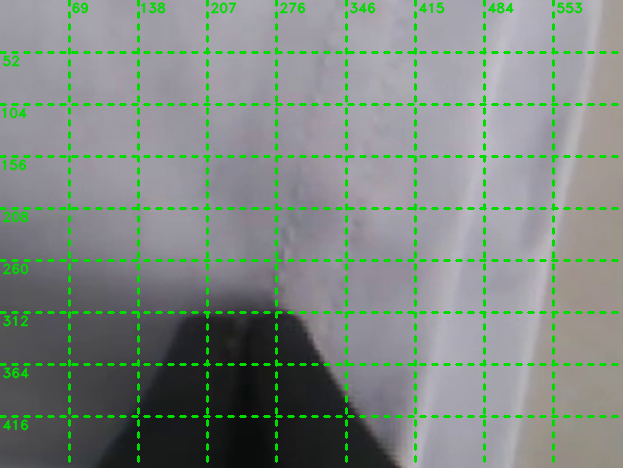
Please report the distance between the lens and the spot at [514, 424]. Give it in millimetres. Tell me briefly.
Close to 142 mm.
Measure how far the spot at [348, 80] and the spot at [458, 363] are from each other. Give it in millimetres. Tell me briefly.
My estimate is 40 mm.
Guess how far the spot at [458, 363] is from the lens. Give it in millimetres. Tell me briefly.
The camera is 142 mm from the spot at [458, 363].
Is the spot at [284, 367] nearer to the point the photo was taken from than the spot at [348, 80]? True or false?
True.
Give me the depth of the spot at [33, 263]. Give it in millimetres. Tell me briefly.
122 mm, roughly.
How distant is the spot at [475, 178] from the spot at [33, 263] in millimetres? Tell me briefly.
It's about 56 mm.
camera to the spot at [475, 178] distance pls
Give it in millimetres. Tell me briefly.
Estimated at 137 mm.
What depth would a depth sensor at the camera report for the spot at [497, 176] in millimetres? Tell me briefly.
That's 138 mm.
